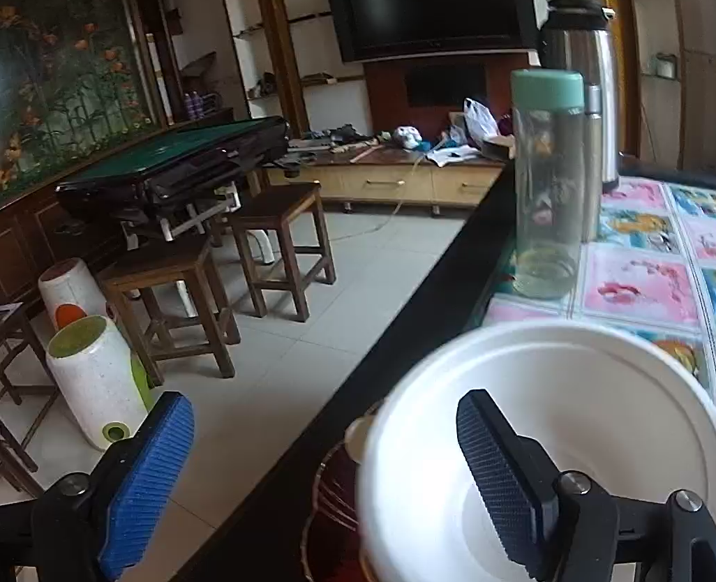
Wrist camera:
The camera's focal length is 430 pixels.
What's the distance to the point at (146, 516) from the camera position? 7.5 cm or so.
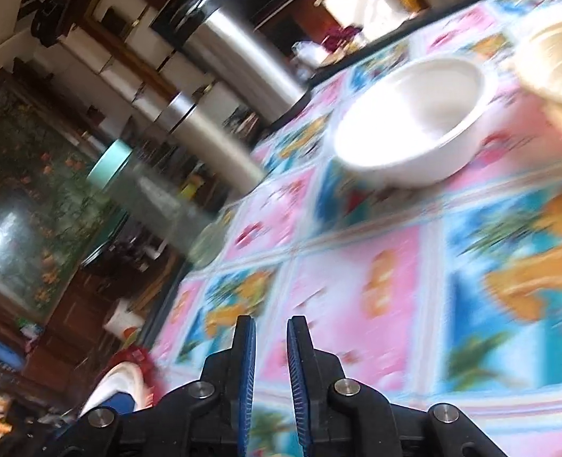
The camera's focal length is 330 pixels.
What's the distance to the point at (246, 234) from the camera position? 42.7 cm or so.
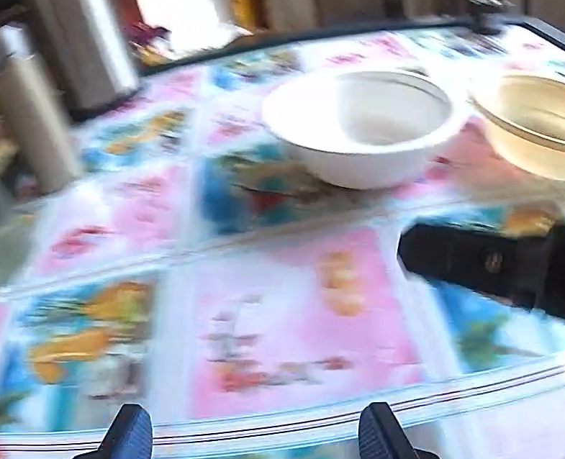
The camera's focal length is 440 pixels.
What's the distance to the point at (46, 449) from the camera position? 20.7 cm or so.
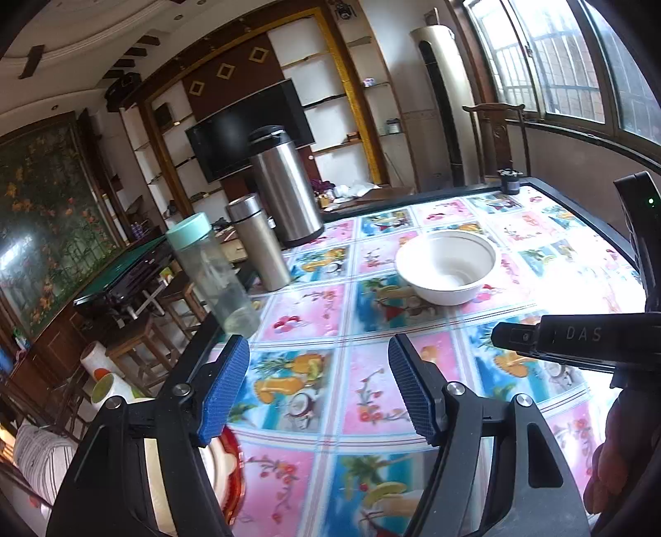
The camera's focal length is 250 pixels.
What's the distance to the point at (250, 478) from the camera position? 19.2 cm or so.
